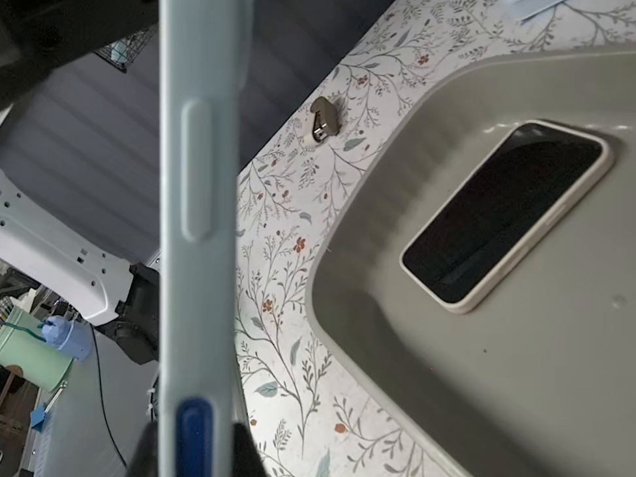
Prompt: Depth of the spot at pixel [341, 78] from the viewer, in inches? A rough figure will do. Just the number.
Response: 26

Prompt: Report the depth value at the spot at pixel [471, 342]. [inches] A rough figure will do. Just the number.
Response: 14

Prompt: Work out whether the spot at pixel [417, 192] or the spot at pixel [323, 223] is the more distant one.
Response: spot at pixel [323, 223]

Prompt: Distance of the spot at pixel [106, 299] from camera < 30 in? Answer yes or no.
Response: Yes.

